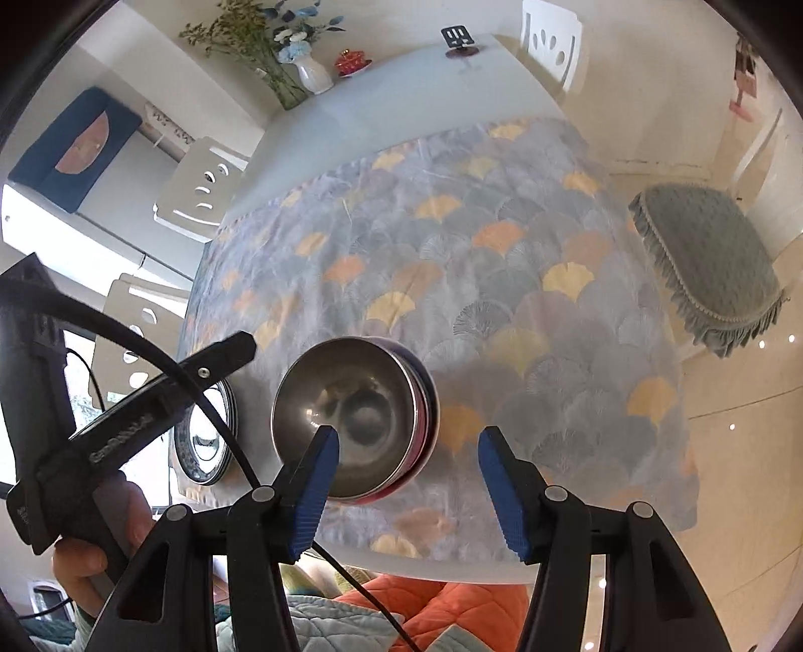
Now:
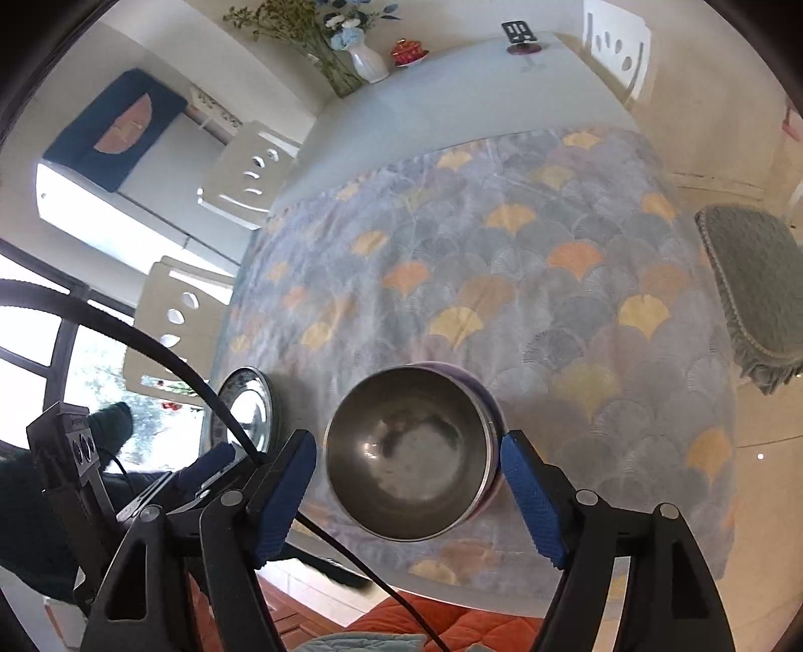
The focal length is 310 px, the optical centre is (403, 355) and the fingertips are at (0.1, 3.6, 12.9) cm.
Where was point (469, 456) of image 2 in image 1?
[405, 420]
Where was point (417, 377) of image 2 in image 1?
[352, 348]
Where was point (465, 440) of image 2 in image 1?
[399, 404]
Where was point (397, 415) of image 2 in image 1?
[336, 385]
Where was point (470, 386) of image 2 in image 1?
[400, 355]
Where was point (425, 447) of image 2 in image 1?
[363, 413]
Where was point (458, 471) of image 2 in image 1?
[395, 433]
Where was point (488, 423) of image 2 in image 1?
[416, 385]
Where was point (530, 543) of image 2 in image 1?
[490, 518]
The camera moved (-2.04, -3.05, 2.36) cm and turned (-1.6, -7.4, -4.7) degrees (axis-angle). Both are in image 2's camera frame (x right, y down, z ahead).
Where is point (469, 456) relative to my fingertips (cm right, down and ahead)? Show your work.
In image 1: (405, 420)
Lens distortion: too large to triangulate
Depth by eye: about 21.8 cm
Right of the camera: about 4.9 cm
Down from the camera: about 7.6 cm
Offset = (right, down, depth) - fingertips = (4.9, 7.6, 21.8) - (0.1, 3.6, 12.9) = (4.8, 4.0, 8.9) cm
Would closing now pinch that exact spot? no
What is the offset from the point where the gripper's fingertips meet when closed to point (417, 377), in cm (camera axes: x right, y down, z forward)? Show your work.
In image 1: (352, 348)
Lens distortion: small
Corrected for the turn = (352, 348) rotated by (1.6, 7.4, 4.7) degrees = (393, 337)
Disparity in y = 337 - 377 = -40 px
Pixels from centre = 337 - 355 = -18 px
Depth = (focal length * move down - pixels from centre * move ahead) / disparity = (310 * (-3.05) - (-18) * 2.36) / (-40) = (-945.5 - (-42.48)) / (-40) = -903.02 / (-40) = 22.6 cm
Right of the camera = (x - centre x) * depth / focal length = (417 - 403) * 22.6 / 310 = 1.0 cm
Down from the camera = (y - centre y) * depth / focal length = (377 - 355) * 22.6 / 310 = 1.6 cm
Offset = (right, down, depth) - fingertips = (1.0, 1.6, 22.6) - (0.1, 3.6, 12.9) = (0.9, -2.0, 9.7) cm
Would closing now pinch that exact spot? no
